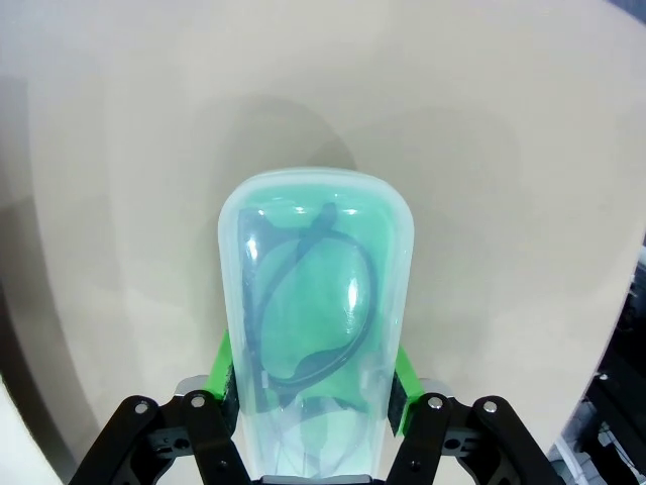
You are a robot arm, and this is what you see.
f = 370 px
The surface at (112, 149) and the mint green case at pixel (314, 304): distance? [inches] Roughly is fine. 4
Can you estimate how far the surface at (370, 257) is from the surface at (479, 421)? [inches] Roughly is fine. 2
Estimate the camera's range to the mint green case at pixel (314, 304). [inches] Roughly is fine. 4
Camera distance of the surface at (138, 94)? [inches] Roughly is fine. 5
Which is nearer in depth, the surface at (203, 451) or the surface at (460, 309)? surface at (203, 451)
